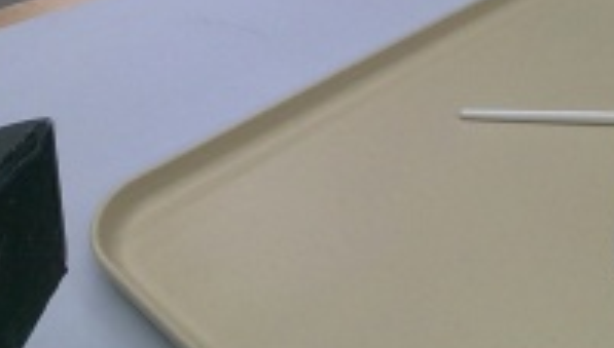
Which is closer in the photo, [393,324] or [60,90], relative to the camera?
[393,324]

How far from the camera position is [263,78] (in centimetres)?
34.4

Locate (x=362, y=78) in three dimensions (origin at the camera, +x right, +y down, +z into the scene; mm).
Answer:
(27, -47, 326)

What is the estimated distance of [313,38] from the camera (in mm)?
381

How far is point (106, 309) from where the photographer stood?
21.8cm

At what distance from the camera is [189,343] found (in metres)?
0.191

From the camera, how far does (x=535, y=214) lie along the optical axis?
247mm

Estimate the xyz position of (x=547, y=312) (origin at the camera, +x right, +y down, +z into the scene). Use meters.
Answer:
(0.072, 0.041, 0.209)

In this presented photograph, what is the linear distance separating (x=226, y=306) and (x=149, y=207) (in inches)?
2.31

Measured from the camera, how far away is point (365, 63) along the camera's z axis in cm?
32.7

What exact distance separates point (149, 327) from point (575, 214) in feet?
0.499

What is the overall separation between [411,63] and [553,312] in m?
0.168

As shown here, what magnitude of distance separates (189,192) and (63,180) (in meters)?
0.058

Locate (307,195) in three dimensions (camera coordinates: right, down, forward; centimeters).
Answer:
(0.0, 0.8, 26.0)

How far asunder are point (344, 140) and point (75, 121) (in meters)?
0.130

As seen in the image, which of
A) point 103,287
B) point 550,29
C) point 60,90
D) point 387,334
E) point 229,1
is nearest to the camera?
point 387,334

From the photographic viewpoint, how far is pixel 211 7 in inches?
16.80

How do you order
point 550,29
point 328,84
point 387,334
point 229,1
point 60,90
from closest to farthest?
point 387,334, point 328,84, point 60,90, point 550,29, point 229,1

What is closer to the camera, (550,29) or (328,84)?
(328,84)

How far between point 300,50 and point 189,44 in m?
0.066

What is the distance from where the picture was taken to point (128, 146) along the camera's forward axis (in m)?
0.296

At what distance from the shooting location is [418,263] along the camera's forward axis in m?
0.229

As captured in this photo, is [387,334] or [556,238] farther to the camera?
[556,238]
